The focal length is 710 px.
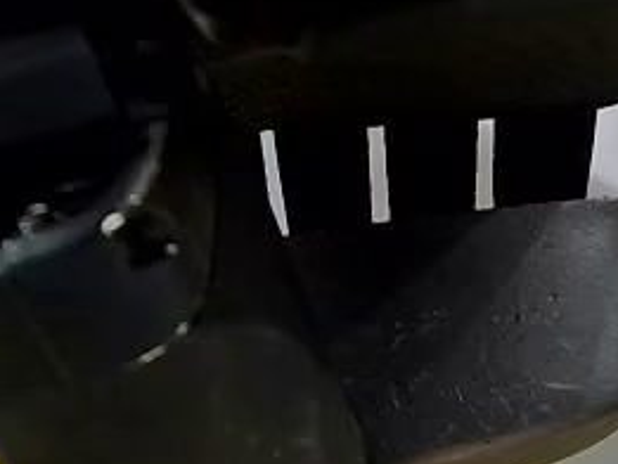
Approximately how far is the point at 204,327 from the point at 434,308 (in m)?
0.031

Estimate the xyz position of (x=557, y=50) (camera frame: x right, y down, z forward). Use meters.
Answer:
(0.022, -0.015, 0.065)

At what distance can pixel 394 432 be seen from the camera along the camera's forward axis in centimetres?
7.8

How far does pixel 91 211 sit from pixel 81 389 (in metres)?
0.014

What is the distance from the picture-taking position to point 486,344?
8.0 centimetres

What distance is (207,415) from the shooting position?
6.0cm

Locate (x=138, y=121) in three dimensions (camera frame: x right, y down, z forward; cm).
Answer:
(-1.3, -0.8, 5.9)

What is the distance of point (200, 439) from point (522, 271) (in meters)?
0.043

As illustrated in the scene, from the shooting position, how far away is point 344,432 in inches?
2.75

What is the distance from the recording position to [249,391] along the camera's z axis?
2.44 inches

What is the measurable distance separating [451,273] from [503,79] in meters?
0.022

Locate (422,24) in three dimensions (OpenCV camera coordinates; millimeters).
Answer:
(9, -16, 60)

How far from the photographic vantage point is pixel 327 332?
8.0 cm

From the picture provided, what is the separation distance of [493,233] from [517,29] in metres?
0.028

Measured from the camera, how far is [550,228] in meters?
0.083

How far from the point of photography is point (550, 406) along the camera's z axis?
7.9 cm

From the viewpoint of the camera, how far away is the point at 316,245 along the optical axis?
84 millimetres
